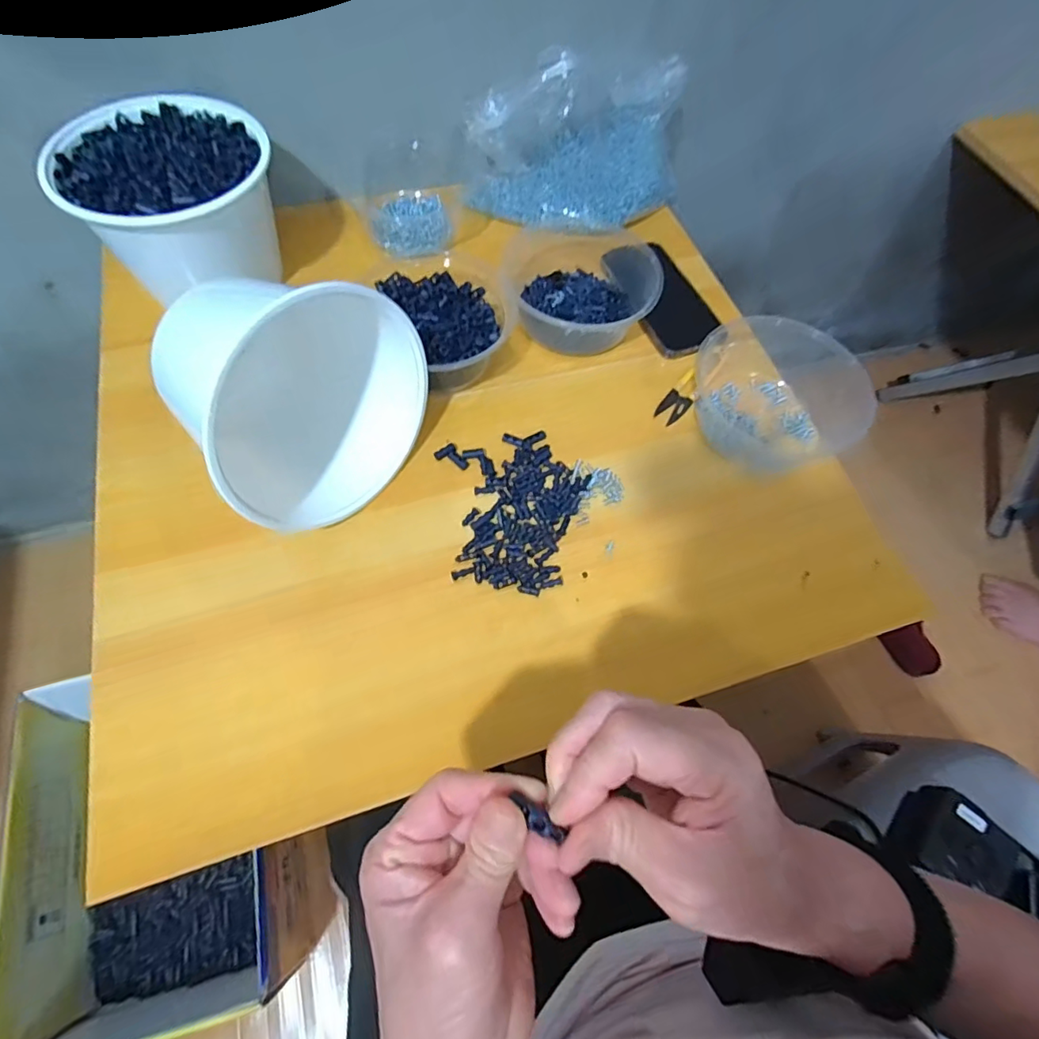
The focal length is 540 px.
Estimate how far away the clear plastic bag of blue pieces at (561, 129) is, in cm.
56.4
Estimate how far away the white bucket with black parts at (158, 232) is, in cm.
48.4
